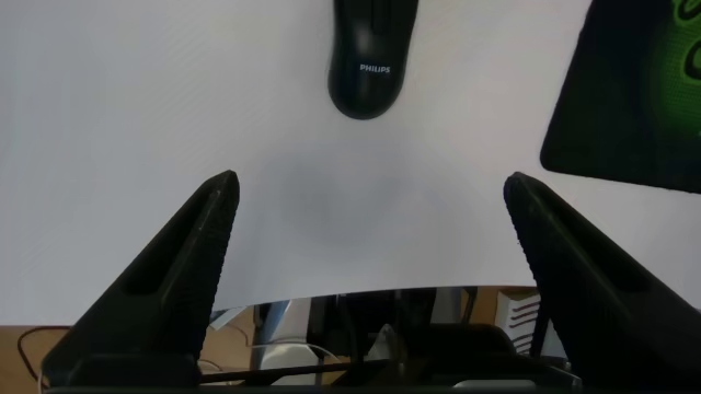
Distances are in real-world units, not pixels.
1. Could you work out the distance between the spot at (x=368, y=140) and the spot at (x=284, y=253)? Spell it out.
twelve centimetres
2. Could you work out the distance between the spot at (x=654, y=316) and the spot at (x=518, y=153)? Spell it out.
twenty-six centimetres
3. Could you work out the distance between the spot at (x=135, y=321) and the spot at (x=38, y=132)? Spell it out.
twenty-six centimetres
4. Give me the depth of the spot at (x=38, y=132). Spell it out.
twenty-five centimetres
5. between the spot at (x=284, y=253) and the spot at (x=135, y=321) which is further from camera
the spot at (x=284, y=253)
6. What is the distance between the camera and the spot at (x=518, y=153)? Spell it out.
thirty-one centimetres
